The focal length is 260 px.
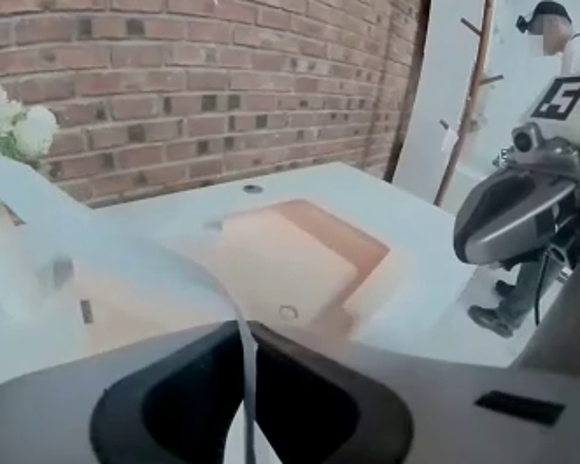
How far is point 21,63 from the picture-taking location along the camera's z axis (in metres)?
0.272

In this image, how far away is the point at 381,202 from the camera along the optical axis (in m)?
0.793

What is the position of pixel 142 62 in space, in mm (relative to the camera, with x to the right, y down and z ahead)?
(-305, -360, 435)

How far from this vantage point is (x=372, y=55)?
940 millimetres

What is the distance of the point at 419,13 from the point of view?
3.384ft

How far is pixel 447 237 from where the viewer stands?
673 millimetres

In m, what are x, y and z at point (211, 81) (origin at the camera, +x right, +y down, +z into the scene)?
(-0.187, -0.372, 0.568)

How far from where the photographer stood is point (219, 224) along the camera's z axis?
561mm

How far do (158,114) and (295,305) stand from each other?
1.653 ft

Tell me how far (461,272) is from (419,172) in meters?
0.964

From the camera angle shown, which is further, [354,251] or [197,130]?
[197,130]

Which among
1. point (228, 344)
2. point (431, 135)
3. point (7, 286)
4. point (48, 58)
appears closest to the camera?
point (228, 344)

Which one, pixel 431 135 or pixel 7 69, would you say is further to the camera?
pixel 431 135

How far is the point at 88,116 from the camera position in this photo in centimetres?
41.7

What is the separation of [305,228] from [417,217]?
364 mm

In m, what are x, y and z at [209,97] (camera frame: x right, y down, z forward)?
(-0.196, -0.339, 0.588)

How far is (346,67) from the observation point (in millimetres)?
869

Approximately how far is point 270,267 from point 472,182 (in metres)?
1.164

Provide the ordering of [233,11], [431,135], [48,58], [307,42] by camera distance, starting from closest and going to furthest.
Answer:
1. [48,58]
2. [233,11]
3. [307,42]
4. [431,135]

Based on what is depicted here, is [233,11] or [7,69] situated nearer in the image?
[7,69]

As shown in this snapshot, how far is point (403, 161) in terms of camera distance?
1396 mm

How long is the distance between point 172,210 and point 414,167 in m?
1.276

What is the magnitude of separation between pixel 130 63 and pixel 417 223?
0.812 m
